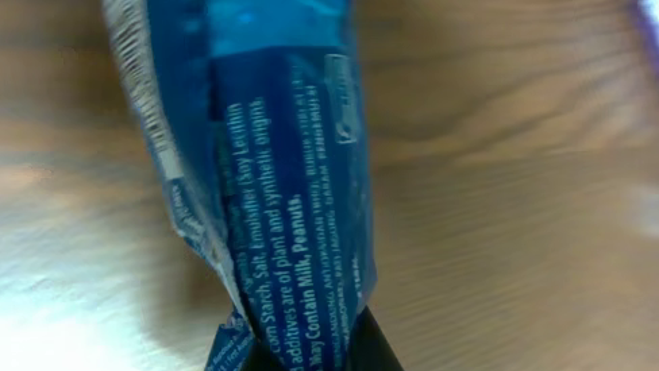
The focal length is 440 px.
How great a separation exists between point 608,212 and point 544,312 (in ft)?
0.280

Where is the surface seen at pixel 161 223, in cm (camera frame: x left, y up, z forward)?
(6.3, -1.4, 16.0)

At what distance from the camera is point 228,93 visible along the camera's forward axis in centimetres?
6.8

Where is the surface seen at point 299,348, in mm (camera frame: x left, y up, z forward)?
(5, -25, 67)

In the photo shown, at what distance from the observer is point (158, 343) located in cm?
16.5

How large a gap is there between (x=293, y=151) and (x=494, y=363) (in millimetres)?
245

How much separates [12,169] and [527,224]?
0.837ft

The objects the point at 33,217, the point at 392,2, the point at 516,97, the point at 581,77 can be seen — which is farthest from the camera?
the point at 581,77

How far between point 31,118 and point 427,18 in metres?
0.173

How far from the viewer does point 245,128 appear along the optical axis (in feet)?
0.222

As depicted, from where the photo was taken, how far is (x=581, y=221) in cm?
29.0

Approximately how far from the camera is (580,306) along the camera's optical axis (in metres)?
0.299

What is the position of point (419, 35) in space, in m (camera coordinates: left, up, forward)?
(-0.043, 0.072, 0.211)

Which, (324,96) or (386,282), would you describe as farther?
(386,282)

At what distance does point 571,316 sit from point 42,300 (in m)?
0.301

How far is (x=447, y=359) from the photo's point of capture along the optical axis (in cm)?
24.2

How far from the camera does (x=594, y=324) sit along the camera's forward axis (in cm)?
30.9

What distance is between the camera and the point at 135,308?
6.27 inches

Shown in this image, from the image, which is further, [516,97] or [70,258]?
[516,97]

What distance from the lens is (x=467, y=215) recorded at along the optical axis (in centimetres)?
23.9

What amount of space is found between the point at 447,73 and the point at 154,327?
0.177 metres

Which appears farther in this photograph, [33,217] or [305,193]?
[33,217]

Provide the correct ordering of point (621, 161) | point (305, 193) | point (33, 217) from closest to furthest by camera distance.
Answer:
point (305, 193) < point (33, 217) < point (621, 161)
